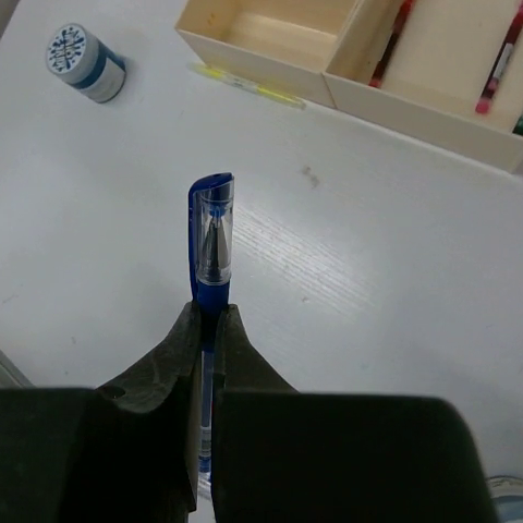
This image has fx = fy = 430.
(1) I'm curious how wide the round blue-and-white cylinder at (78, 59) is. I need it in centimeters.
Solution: Roughly 6.0 cm.
